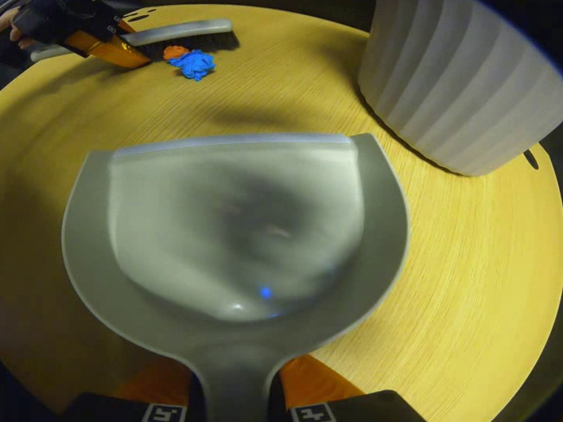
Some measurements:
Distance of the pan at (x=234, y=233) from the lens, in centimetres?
14.9 cm
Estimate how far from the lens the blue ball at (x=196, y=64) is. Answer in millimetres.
201 mm
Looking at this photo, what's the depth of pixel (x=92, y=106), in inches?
7.6 in
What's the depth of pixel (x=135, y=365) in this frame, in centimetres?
11.0 cm
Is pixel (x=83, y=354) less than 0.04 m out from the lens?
no
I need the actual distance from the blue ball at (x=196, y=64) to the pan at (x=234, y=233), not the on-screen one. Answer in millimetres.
195 mm
